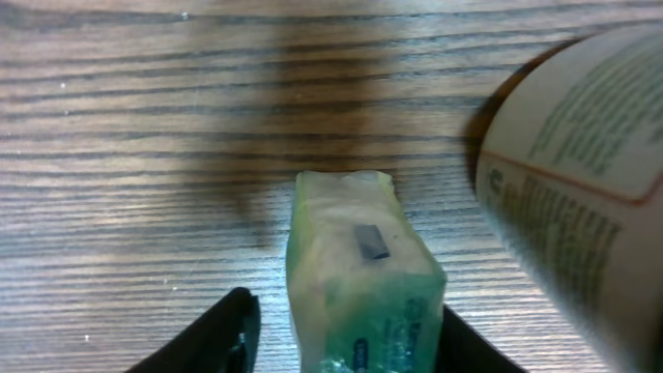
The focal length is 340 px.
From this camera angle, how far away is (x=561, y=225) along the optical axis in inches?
2.27

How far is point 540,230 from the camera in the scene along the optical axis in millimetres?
64

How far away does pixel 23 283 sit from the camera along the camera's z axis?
114mm

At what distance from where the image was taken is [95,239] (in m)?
0.11

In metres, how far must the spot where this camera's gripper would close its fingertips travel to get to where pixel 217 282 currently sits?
0.04

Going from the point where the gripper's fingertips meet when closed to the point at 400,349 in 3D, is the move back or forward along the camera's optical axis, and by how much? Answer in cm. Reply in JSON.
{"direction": "back", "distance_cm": 3.1}

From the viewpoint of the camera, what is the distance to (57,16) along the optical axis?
8.2cm

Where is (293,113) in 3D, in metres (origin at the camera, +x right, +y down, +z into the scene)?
(-0.011, -0.020, 0.092)

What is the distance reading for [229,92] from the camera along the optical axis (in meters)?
0.09

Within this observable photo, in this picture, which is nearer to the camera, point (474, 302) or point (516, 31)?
point (516, 31)

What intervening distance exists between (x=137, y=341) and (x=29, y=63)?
0.10m

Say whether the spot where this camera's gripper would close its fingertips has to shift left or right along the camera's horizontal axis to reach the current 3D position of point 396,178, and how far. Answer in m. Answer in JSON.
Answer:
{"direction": "right", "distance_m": 0.020}

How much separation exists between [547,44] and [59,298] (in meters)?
0.17

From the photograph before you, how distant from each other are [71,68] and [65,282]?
73 mm

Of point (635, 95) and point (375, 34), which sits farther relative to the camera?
point (375, 34)

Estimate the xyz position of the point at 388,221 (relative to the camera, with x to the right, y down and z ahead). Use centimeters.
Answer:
(1.3, 0.8, 7.7)

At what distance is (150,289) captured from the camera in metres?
0.12

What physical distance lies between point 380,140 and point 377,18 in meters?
0.03

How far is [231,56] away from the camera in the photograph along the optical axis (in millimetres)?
86

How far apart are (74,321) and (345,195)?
11.4 centimetres

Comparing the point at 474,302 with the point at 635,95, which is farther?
the point at 474,302

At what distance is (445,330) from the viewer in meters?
0.07

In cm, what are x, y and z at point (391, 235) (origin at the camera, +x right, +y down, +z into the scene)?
(1.2, 1.0, 7.2)

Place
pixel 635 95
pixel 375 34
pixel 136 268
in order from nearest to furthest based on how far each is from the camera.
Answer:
pixel 635 95 → pixel 375 34 → pixel 136 268

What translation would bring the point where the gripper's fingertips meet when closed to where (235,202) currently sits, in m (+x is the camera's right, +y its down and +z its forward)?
(-0.029, -0.029, 0.008)

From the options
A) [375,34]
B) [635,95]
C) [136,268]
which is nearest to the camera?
[635,95]

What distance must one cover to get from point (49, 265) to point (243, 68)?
9.5 centimetres
